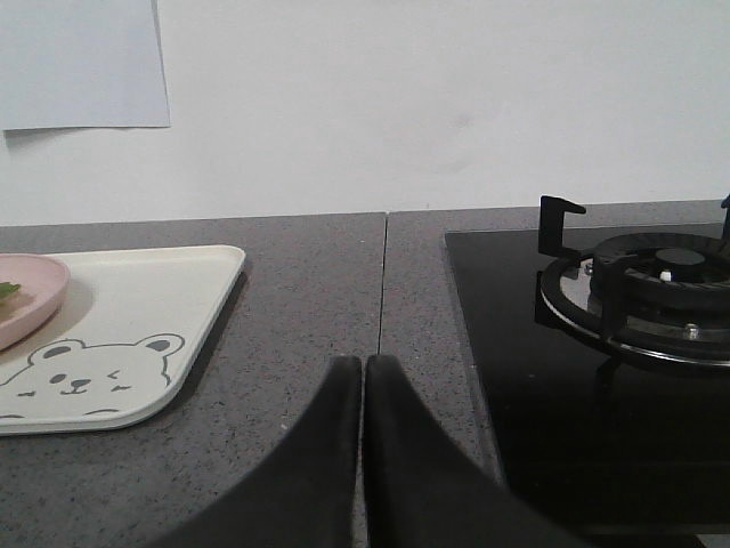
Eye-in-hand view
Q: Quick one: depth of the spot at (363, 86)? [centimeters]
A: approximately 62.8 cm
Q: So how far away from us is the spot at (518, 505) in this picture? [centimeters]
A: approximately 6.8 cm
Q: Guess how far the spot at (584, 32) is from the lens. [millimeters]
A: approximately 598 mm
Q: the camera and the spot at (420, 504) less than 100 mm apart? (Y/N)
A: Y
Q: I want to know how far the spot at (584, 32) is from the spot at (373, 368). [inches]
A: approximately 23.5 in
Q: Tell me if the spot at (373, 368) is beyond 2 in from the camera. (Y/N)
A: Y
